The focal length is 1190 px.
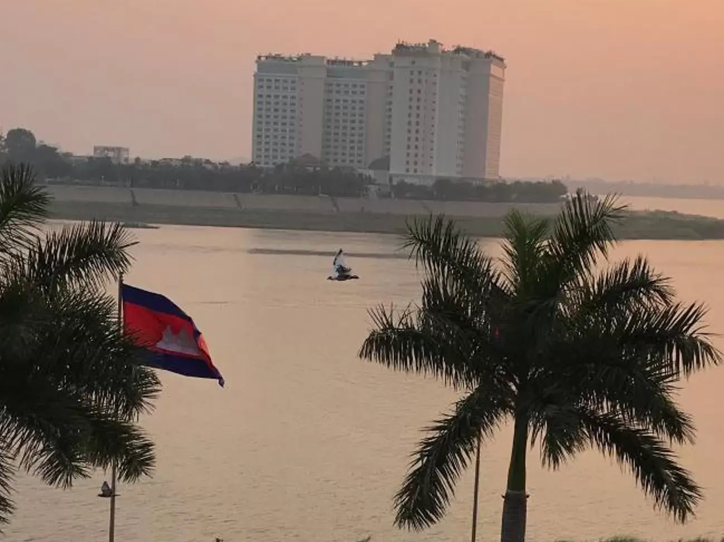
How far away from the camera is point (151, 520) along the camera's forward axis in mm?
30443

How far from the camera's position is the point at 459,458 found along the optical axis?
41.2ft

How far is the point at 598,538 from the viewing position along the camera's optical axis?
2974 centimetres

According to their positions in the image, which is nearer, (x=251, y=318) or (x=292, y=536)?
(x=292, y=536)

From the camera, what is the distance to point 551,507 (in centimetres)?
3234

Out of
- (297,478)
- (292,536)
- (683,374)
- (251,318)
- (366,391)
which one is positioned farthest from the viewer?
(251,318)

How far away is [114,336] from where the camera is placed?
36.8 ft

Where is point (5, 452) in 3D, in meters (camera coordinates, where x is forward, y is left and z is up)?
(10.88, 3.19, -1.64)

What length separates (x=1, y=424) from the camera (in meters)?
10.8

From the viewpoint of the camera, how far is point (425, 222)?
1361 centimetres

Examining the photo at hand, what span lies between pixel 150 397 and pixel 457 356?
3.36 metres

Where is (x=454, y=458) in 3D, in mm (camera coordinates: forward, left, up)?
(12524, -990, -1998)

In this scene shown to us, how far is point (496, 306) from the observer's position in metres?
12.9

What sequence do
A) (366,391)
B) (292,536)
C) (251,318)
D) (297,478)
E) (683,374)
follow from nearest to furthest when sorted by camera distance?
(683,374) < (292,536) < (297,478) < (366,391) < (251,318)

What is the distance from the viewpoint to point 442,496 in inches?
493

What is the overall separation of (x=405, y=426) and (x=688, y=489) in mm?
30868

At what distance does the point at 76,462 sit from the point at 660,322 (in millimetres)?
6141

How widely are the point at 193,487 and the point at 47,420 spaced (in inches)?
941

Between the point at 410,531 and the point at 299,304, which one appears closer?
the point at 410,531

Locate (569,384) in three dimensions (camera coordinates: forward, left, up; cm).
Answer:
(1257, -223, -122)

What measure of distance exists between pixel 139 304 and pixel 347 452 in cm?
2494

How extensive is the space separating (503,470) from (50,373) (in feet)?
90.2

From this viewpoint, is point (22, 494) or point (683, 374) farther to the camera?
point (22, 494)
